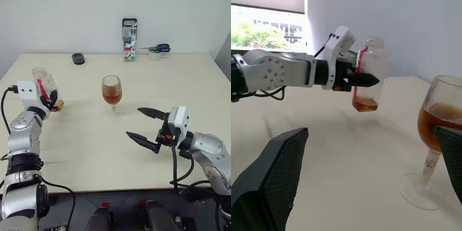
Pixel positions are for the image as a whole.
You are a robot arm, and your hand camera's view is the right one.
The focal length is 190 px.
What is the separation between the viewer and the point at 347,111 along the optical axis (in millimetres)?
527

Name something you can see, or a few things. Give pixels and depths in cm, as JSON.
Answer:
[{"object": "little drink", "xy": [365, 104], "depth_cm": 42.2}]

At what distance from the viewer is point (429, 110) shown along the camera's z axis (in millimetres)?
235

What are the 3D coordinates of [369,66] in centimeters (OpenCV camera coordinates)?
(4.8, -9.9, 38.2)

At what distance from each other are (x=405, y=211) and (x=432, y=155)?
8.8 centimetres

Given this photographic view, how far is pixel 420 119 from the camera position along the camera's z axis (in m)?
0.254

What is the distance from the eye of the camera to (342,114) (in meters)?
0.513

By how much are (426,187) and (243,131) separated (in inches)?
14.61

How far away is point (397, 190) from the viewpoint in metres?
0.295

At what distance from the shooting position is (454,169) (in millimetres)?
83

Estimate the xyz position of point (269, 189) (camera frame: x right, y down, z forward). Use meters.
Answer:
(-0.024, 0.024, 0.061)

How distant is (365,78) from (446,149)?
1.009 feet

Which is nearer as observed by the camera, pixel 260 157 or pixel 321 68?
pixel 260 157

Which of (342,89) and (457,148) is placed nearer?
(457,148)

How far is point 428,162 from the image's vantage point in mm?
280

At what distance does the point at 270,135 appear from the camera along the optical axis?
1.303ft

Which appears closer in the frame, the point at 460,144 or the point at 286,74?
the point at 460,144

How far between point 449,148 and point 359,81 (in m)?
0.309
